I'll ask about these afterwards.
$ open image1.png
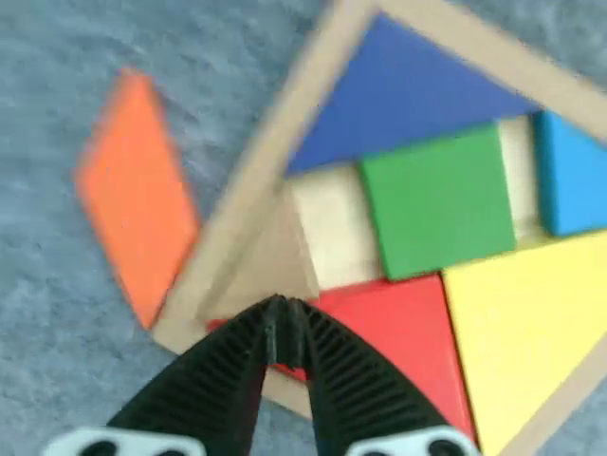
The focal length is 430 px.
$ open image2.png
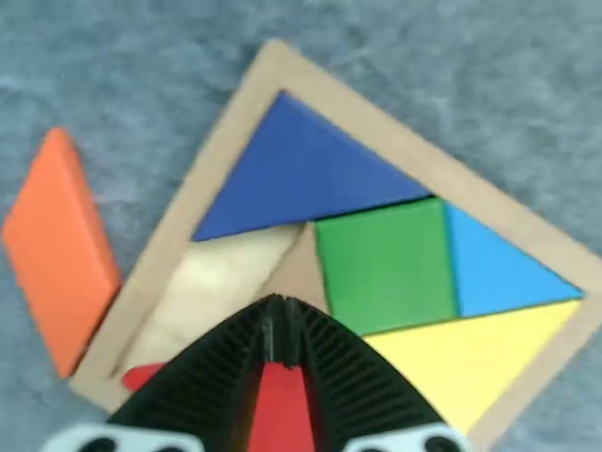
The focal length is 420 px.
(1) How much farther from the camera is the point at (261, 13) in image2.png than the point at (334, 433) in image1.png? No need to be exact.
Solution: 0.03 meters
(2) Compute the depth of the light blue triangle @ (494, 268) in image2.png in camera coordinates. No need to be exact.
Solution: 0.12 meters
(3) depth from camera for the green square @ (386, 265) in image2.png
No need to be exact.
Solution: 0.12 meters
